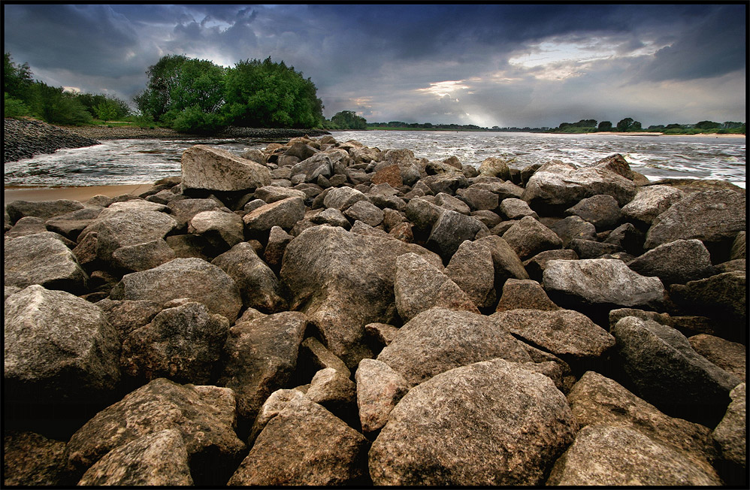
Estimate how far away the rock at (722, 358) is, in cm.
205.5
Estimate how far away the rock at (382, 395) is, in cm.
156.7
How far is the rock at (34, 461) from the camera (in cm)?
128.7
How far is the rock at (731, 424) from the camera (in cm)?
136.2
